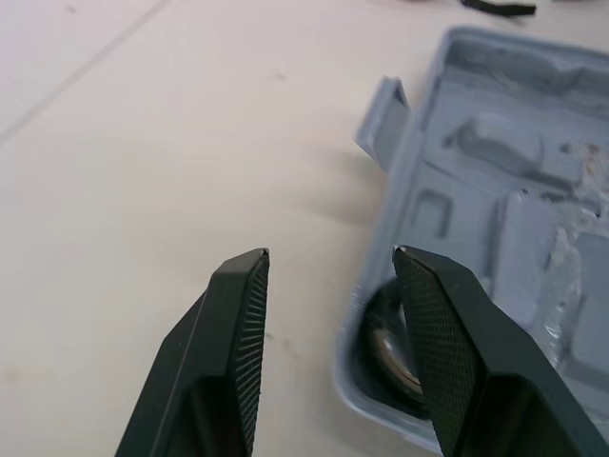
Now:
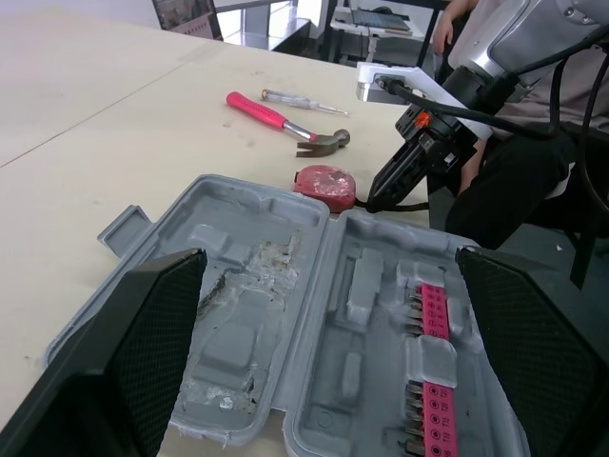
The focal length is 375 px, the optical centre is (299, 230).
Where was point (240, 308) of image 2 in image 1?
[587, 268]
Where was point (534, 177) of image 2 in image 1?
out of view
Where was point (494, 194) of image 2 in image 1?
out of view
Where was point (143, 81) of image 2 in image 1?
out of view
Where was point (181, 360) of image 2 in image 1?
on the gripper
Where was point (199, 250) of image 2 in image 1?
on the gripper
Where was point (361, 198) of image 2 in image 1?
out of view
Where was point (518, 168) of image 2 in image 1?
out of view
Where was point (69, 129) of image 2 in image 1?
out of view
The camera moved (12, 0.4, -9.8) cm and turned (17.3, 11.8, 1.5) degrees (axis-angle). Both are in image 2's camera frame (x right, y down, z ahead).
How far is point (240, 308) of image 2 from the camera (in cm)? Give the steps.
In image 1: (587, 268)
Lens distortion: too large to triangulate
Depth ≈ 24.6 cm
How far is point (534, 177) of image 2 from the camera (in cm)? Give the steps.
In image 1: out of view, so can't triangulate
Depth ≈ 78.7 cm
